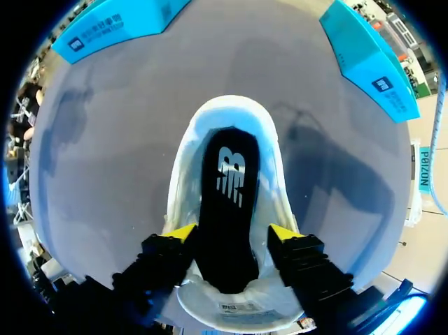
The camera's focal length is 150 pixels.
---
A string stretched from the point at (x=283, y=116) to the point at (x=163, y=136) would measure 17.1 centimeters.
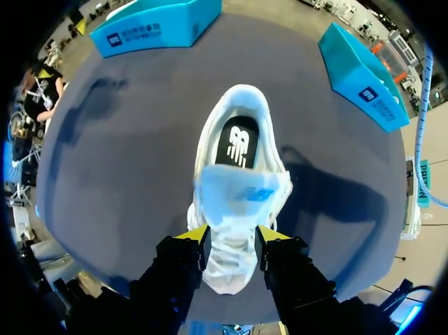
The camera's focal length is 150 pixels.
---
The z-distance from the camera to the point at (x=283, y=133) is 26.3 centimeters.
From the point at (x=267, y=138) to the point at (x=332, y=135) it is 22.9 centimeters.
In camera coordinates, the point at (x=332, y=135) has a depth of 28.1 centimeters.
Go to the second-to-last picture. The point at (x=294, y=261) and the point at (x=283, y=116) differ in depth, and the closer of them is the point at (x=294, y=261).
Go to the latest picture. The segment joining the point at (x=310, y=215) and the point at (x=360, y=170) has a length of 21.0 centimeters.
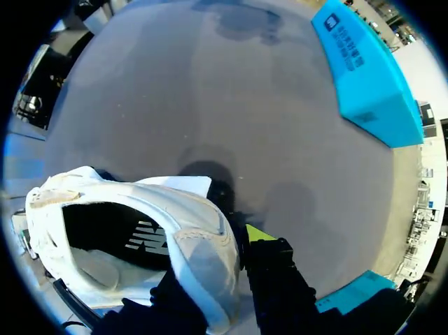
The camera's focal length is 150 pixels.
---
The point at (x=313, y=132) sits 19.2 centimeters from the camera.
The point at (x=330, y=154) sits 19.8 centimeters from the camera.
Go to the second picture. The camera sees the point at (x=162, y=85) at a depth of 24.8 centimeters.
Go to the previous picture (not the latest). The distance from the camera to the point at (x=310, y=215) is 25.0 centimeters.
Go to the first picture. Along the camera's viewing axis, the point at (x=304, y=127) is 20.3 centimeters out.
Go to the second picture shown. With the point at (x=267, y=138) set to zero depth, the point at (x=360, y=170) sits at 11.8 centimeters.
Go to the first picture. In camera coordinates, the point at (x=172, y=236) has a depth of 7.9 centimeters.
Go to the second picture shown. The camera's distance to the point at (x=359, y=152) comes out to 29.0 centimeters.
